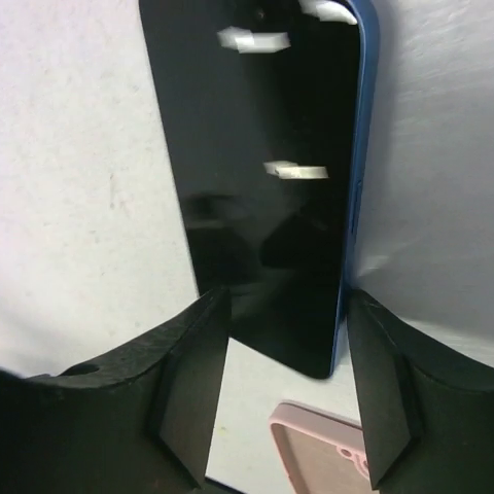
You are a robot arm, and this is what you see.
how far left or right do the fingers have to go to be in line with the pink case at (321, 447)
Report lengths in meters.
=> 0.016 meters to the right
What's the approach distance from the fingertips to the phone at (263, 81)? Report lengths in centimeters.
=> 1.6 centimeters
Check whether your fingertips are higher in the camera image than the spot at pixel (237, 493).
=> Yes
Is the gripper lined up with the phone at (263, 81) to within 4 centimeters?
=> No
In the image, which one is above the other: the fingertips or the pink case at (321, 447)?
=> The fingertips
